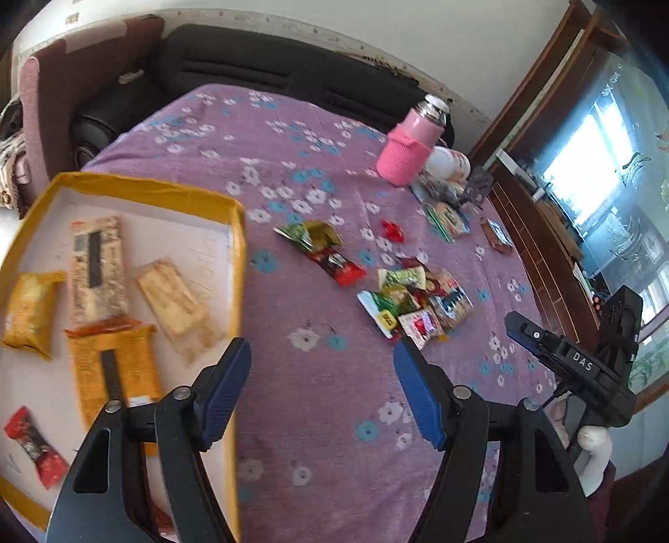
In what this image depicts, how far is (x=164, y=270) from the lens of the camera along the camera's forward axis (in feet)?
0.635

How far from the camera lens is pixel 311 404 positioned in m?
0.195

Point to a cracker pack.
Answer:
(98,267)

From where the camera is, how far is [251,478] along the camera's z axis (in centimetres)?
14.1

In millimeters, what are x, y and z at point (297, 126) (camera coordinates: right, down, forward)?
(-49, -301, 465)

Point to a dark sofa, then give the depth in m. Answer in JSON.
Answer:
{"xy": [250, 63], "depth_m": 0.986}

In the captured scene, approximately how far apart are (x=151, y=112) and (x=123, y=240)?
122.4cm

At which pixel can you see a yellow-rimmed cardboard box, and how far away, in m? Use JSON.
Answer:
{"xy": [236, 233], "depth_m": 0.213}

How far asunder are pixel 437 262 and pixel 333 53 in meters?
1.397

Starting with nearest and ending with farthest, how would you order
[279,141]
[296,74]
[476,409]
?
[476,409]
[279,141]
[296,74]

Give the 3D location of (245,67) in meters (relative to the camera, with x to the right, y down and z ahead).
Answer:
(-0.403, -1.096, 0.994)

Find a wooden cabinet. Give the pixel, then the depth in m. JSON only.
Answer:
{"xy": [540, 233], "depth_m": 0.838}

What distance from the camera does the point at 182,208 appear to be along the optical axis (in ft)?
0.742

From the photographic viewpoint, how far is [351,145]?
497 mm

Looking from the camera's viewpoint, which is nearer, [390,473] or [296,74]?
[390,473]

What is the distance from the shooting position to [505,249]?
0.490 meters

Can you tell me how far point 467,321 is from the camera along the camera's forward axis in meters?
0.326

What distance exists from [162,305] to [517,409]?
229 millimetres

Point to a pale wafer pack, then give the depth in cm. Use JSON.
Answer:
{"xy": [177, 303], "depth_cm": 18.4}

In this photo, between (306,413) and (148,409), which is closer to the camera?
(148,409)

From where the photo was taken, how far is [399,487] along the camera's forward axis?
16.7cm

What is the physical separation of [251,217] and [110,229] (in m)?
0.159
